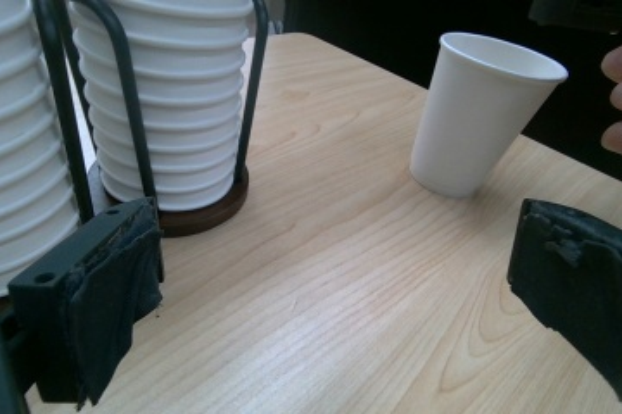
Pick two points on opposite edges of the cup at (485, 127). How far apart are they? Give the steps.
Real span: about 12.5 cm
Edge pixels: (468, 196), (508, 42)
Span in pixels = sqrt((508 - 468)^2 + (196 - 42)^2) = 159 px
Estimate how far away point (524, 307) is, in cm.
23.0
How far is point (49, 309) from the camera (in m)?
0.060
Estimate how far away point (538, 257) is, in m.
0.083
